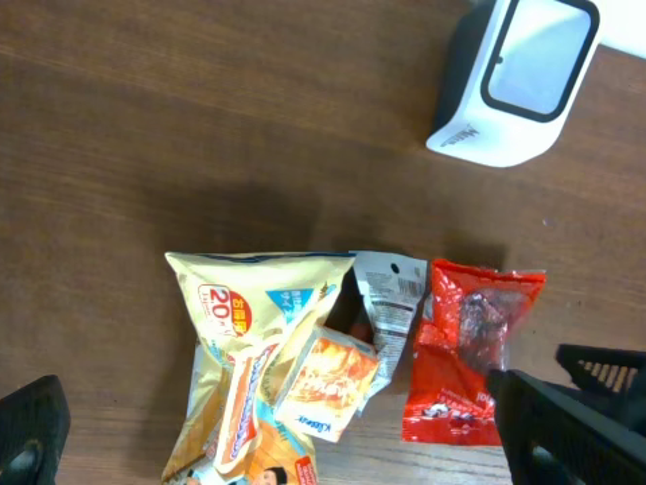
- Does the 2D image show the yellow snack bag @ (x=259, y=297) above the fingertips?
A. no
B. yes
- B
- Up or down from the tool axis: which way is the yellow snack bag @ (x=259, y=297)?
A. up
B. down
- B
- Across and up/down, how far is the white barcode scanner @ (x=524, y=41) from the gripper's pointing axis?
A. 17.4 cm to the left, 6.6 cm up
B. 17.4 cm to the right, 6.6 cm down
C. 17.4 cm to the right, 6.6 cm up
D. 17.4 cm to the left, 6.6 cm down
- C
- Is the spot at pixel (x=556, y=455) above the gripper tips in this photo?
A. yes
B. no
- B
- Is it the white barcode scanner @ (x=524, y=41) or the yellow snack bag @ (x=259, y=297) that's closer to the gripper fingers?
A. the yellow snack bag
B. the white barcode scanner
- A
